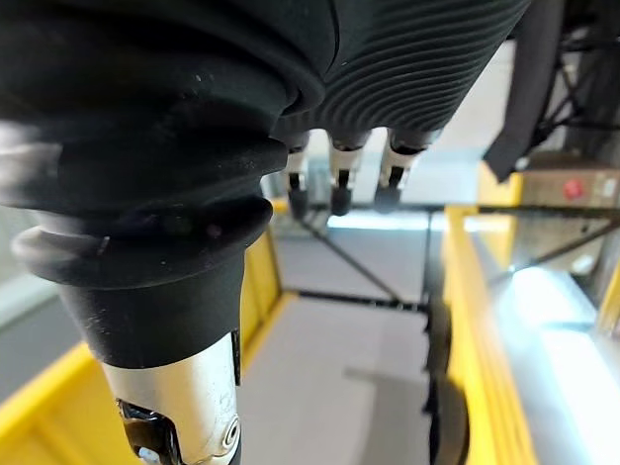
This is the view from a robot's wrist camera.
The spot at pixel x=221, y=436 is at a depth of 8.7 centimeters.
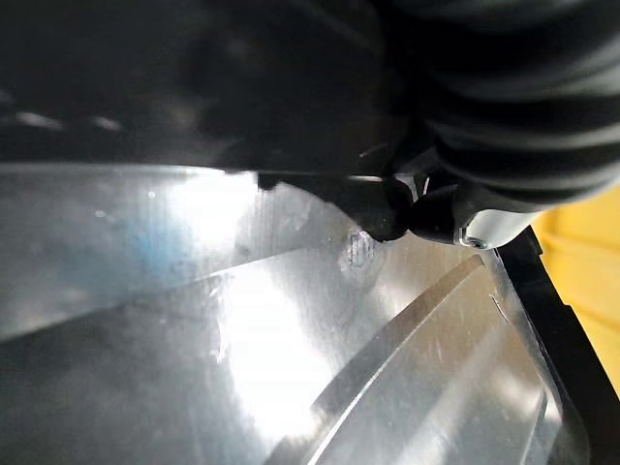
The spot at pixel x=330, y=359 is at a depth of 9.1 centimeters.
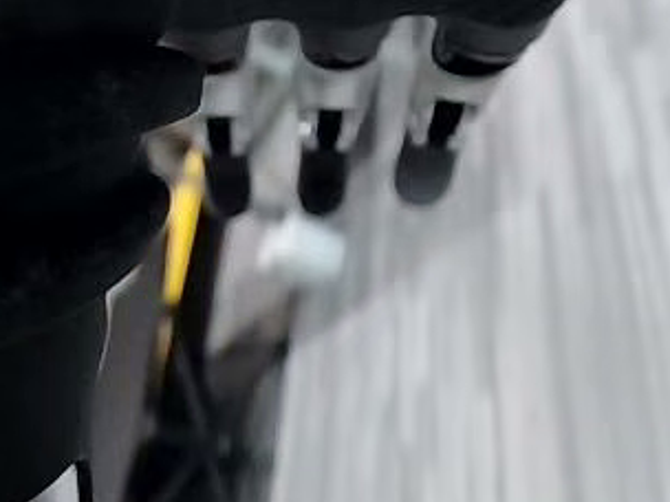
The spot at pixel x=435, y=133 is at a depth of 15.8 centimeters.
